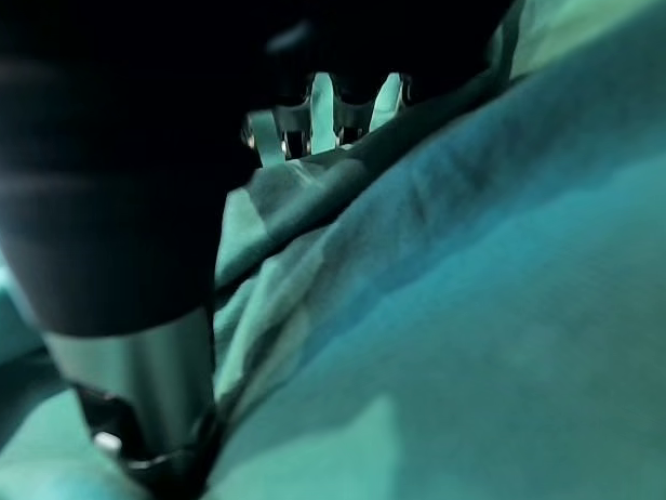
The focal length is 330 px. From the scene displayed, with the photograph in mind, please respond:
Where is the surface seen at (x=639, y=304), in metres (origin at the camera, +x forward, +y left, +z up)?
(0.102, -0.096, -0.017)

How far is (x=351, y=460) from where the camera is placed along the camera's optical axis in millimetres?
73

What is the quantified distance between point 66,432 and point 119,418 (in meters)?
0.043

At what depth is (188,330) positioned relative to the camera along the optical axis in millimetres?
60

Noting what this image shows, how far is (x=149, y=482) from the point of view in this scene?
2.62 inches

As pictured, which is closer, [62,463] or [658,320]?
[62,463]

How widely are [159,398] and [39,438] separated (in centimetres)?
5.7

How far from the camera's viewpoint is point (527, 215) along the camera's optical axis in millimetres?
74

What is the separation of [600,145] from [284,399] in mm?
91

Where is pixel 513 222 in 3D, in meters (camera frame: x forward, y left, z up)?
(0.074, -0.040, 0.006)

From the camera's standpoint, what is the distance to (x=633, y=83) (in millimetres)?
72

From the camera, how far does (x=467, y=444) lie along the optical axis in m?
0.102

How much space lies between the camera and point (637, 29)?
7.4cm

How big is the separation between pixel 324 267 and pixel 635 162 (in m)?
0.071

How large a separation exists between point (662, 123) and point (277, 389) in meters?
0.103

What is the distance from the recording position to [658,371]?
0.089 m

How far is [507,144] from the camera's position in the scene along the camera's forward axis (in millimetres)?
78

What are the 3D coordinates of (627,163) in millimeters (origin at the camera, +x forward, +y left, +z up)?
(69, -62, 18)

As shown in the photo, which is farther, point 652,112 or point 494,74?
point 494,74

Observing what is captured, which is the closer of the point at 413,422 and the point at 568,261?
the point at 568,261

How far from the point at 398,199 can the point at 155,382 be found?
68 millimetres
